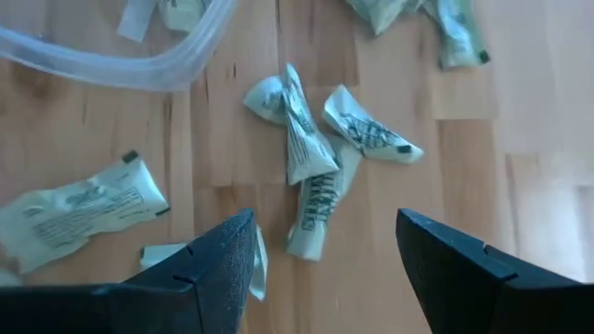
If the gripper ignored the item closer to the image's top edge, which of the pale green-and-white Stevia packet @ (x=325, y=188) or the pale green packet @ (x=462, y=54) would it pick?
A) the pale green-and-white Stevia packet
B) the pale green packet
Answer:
A
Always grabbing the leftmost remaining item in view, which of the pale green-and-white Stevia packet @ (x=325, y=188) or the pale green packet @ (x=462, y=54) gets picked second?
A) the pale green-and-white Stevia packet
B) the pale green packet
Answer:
B
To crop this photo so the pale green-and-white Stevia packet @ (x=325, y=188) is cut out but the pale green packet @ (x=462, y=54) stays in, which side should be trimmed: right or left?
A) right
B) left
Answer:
B
